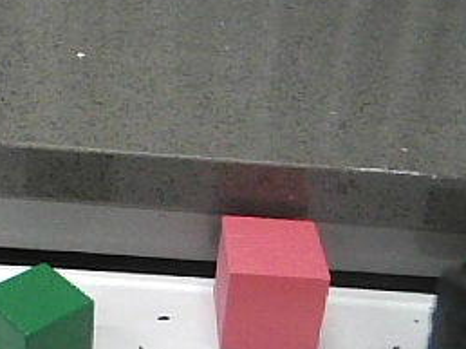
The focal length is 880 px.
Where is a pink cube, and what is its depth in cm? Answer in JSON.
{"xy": [271, 290], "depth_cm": 52.1}
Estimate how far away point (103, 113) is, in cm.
61.5
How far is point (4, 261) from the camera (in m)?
0.614
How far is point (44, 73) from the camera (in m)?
0.669
